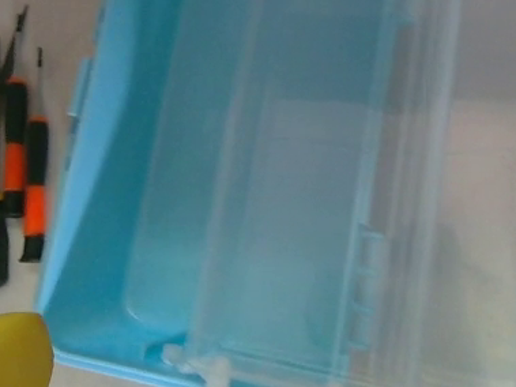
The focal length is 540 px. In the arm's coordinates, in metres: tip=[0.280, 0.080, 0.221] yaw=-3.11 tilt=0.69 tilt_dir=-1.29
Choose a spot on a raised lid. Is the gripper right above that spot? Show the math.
Raised lid: pixel (488, 164)
Where the gripper would land: (387, 286)
Error right in the picture ≈ 0.057 m
Error up in the picture ≈ 0.066 m
Picture right, in the arm's axes = (cos(yaw), sin(yaw)) = (cos(-3.11), sin(-3.11)) = (-1.000, -0.032)
Picture up, in the arm's axes = (-sin(yaw), cos(yaw)) = (0.032, -1.000)
Move = error right × picture right + error up × picture up = 0.057 × (-1.000, -0.032) + 0.066 × (0.032, -1.000) = (-0.055, -0.068) m
Goal = tip + move = (0.280, 0.080) + (-0.055, -0.068) = (0.225, 0.012) m
Length of the move = √((-0.055)² + (-0.068)²) = 0.087 m
Lined up (within 0.02 m)? 0.087 ≥ 0.02, so no
